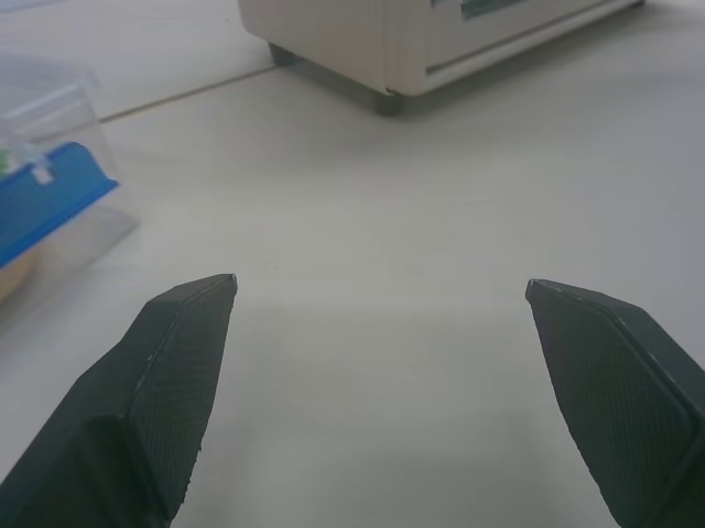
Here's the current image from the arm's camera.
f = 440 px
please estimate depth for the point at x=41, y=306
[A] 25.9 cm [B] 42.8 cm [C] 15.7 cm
C
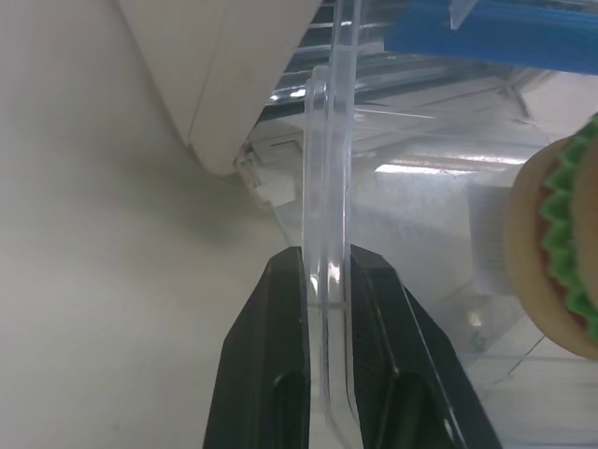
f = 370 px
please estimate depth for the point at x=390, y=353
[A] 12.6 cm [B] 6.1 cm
B
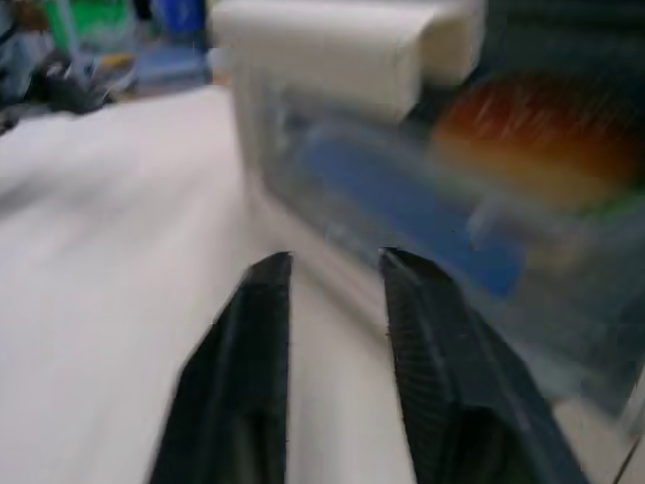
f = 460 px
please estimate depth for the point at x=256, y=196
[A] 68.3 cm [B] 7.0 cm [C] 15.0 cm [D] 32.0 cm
D
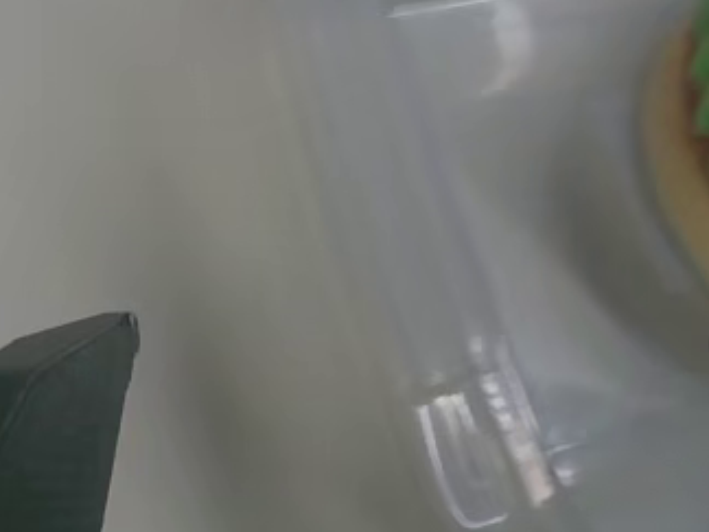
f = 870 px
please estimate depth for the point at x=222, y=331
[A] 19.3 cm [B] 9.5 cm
A
